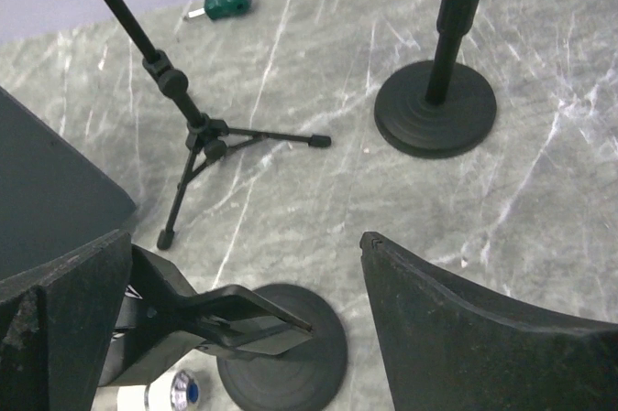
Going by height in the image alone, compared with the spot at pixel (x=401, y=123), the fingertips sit lower.
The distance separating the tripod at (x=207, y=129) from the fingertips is 23cm.
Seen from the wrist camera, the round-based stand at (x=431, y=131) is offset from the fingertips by 16cm to the right.
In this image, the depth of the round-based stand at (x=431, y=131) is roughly 37cm.
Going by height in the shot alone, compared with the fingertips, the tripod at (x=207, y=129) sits higher.
